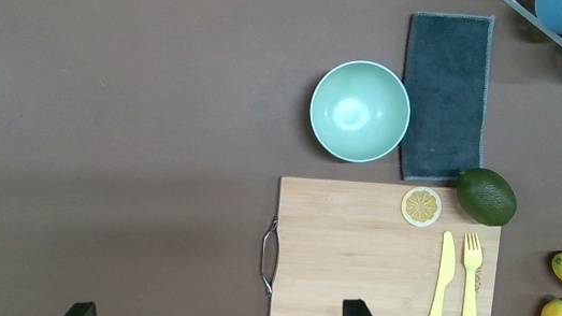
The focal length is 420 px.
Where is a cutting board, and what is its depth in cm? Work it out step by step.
Pixel: (349, 245)
Edges: (277, 256), (496, 269)
Size in pixels = √((496 - 277)² + (269 - 256)²) = 219 px
True size ≈ 32.3 cm
Depth = focal length × true size / size in pixels = 420 × 32.3 / 219 = 61.9 cm
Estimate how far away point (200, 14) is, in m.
0.581
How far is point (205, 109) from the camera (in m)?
0.590
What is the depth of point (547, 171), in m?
0.604
